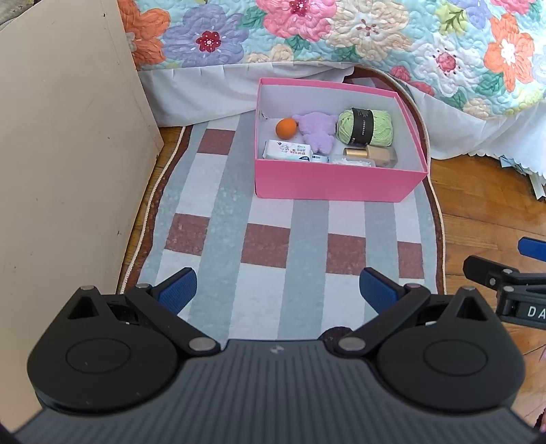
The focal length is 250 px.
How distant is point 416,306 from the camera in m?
0.07

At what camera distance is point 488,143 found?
0.48m

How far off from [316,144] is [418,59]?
26.8 centimetres

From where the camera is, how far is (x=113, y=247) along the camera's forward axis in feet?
1.12

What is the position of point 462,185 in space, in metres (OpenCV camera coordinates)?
(0.459, -0.062, 0.498)

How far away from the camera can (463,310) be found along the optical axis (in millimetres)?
71

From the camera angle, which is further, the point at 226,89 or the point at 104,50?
the point at 226,89

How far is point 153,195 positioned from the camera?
0.43 meters

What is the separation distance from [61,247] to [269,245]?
305 millimetres

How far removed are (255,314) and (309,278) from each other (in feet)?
0.33

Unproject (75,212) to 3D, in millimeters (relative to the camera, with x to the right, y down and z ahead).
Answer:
(-249, 2, 248)

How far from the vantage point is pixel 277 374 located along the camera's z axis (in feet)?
0.16

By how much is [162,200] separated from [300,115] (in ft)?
1.06

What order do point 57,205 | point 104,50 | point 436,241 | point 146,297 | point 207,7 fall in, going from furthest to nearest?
point 436,241
point 207,7
point 104,50
point 57,205
point 146,297

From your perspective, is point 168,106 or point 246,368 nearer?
point 246,368

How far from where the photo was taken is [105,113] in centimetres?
27.8

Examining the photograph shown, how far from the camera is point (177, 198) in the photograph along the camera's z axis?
43.3 cm

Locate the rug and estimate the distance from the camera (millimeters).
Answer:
[218, 219], 419 millimeters
